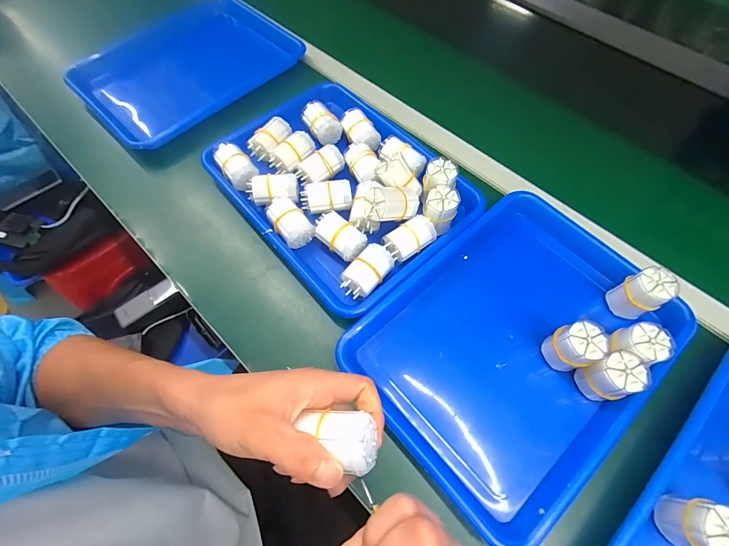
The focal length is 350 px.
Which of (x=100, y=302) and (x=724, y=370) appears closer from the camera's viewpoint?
(x=724, y=370)

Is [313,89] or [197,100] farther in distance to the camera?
[197,100]

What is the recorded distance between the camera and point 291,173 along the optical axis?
18.32 inches

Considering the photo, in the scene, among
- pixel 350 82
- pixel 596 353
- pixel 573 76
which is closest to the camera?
pixel 596 353

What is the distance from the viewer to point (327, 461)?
0.221 metres

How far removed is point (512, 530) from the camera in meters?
0.308

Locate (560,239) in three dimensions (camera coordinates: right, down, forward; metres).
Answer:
(0.250, -0.042, 0.452)

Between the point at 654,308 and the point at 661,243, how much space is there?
361 mm

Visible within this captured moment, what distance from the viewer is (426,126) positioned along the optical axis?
1.830ft

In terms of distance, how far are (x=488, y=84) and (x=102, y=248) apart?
2.767 feet

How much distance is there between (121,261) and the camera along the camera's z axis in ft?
2.685

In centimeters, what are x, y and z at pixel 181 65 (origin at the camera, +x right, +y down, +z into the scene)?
(-34.8, -39.5, 67.6)

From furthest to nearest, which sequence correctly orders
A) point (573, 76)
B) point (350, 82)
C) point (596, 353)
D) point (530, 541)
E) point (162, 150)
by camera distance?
point (573, 76), point (350, 82), point (162, 150), point (596, 353), point (530, 541)

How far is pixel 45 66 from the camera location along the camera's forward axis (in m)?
0.800

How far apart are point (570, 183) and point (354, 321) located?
55.3 cm

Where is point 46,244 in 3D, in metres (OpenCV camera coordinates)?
(-0.668, -0.059, 0.746)

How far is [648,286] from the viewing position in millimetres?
364

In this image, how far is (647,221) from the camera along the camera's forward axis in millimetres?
643

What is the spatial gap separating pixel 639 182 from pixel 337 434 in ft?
2.274

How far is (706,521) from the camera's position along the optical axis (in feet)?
0.906

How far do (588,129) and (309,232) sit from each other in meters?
0.542

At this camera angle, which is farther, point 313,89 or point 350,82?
point 350,82

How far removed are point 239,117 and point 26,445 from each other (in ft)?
1.751
